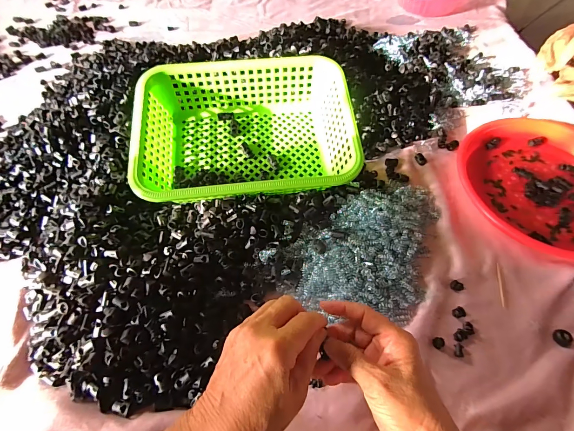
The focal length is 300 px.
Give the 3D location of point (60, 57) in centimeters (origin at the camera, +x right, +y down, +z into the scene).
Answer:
(-51.4, -35.8, 68.0)

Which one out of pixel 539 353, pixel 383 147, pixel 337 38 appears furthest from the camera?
pixel 337 38

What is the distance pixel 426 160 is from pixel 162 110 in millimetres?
431

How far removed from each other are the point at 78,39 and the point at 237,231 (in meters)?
0.69

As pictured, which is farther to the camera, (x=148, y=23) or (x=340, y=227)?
(x=148, y=23)

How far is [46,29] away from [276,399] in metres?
0.96

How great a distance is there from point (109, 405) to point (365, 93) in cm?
55.6

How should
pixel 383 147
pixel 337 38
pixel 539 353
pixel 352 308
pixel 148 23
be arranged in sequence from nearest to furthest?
pixel 352 308, pixel 539 353, pixel 383 147, pixel 337 38, pixel 148 23

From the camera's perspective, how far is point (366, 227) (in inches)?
16.10

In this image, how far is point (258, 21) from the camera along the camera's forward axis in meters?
0.75

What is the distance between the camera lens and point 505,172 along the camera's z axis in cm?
47.7

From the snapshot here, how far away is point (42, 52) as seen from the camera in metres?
0.69

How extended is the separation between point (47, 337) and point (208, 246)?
20.7cm

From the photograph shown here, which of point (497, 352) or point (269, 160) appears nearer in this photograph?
point (497, 352)

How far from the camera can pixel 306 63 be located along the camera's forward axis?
1.512 ft

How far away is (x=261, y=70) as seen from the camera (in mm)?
462

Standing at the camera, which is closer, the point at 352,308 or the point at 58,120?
the point at 352,308

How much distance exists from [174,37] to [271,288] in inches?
26.53

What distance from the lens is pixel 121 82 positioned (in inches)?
18.93

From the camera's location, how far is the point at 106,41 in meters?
0.71

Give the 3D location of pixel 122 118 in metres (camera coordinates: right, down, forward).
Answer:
(-0.252, -0.147, 0.459)

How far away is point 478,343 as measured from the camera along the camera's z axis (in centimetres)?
35.4

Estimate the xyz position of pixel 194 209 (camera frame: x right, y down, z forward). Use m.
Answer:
(-0.133, -0.008, 0.432)
